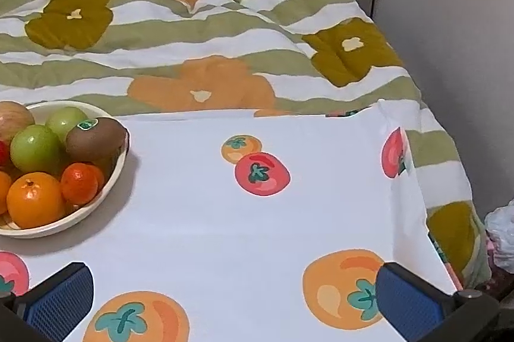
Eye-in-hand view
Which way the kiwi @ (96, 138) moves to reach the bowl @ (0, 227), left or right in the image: left.
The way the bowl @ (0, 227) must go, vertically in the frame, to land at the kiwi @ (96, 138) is up.
